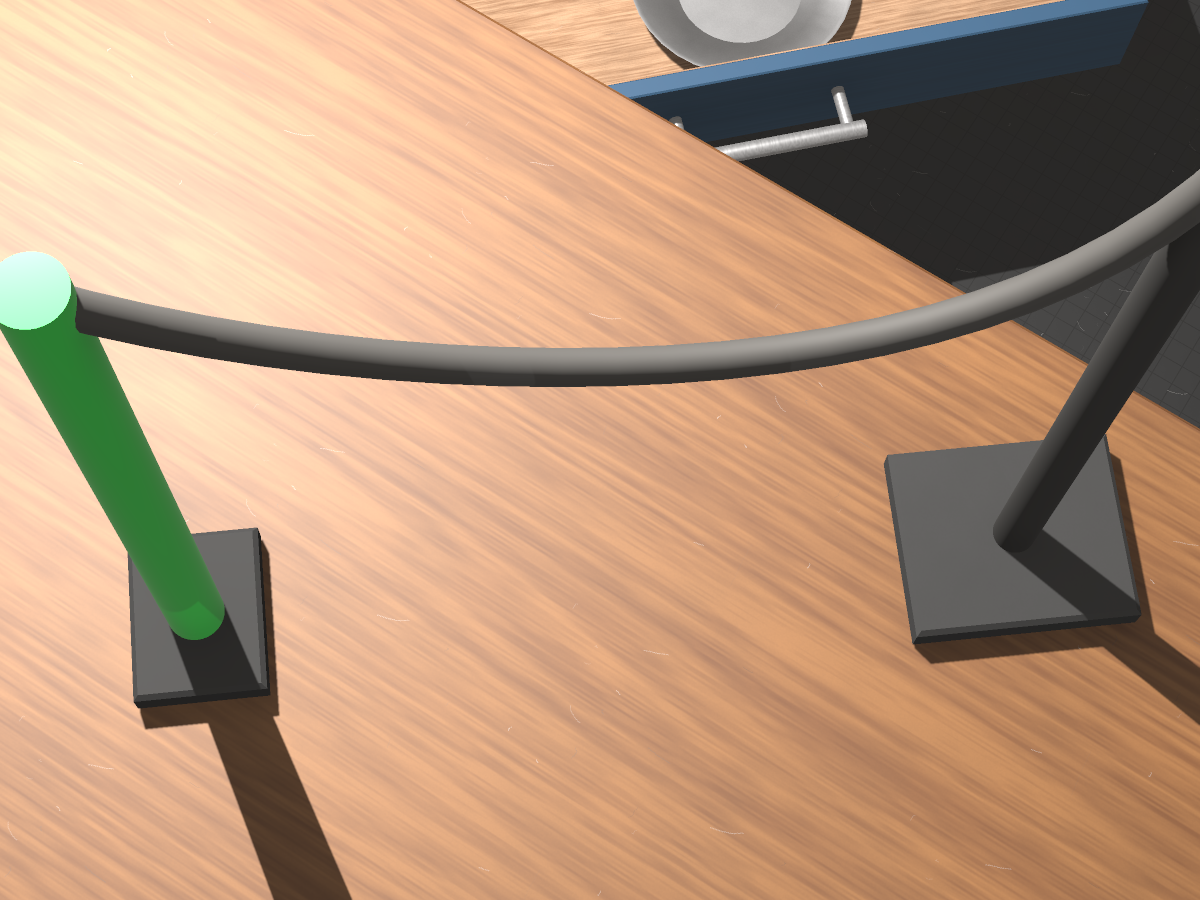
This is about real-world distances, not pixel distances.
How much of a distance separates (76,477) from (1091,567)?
1.357ft

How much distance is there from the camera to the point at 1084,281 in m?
0.67

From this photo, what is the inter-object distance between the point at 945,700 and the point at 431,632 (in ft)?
0.68

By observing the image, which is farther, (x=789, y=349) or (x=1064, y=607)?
(x=1064, y=607)

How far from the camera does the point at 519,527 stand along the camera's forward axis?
0.93m

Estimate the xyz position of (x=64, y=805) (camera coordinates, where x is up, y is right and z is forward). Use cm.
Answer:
(-13.8, -20.8, 88.9)

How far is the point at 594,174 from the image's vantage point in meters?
0.99

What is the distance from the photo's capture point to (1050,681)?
91.5cm

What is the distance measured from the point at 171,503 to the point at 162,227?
9.23 inches

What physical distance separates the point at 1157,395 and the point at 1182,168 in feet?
0.60

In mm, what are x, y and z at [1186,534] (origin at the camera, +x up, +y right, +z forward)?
(-35, 241, 937)

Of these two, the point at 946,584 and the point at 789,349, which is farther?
the point at 946,584

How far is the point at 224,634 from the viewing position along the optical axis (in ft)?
2.95

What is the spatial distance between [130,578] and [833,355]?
1.108 feet

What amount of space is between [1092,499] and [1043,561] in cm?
3.4

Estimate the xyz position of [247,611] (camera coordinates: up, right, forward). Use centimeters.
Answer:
(-6.4, -13.9, 90.1)

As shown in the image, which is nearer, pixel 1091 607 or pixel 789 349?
pixel 789 349

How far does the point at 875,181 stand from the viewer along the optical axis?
1.69 meters

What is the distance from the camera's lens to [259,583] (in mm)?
907

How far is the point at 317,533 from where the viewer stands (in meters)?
0.93

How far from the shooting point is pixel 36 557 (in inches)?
36.33
